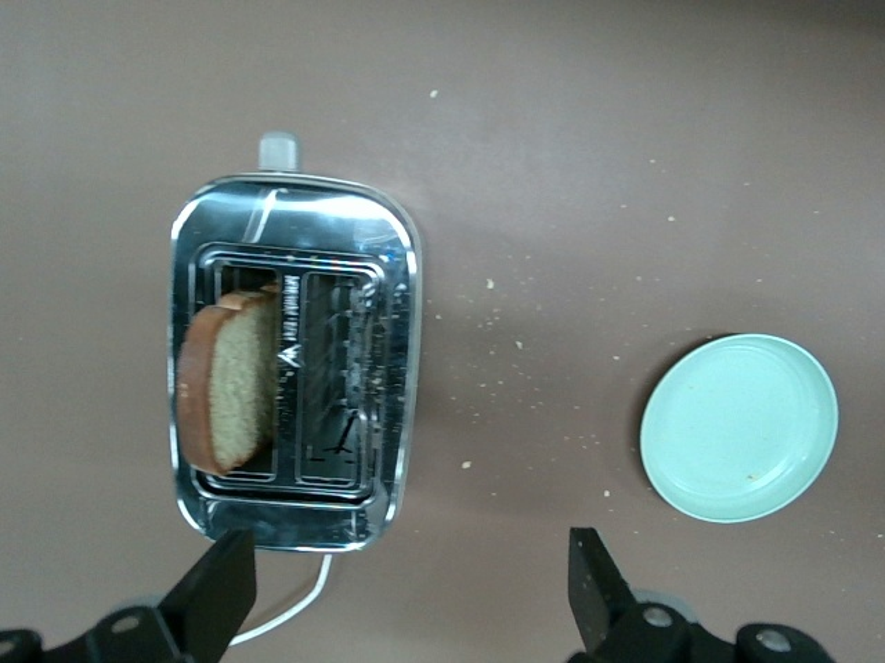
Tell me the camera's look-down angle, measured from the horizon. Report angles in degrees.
79
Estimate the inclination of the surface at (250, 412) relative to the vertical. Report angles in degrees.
11
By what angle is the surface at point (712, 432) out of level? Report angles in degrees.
0
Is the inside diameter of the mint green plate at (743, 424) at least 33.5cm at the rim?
no
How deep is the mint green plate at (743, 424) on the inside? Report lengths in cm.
1.5
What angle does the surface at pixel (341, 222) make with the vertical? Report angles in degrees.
88
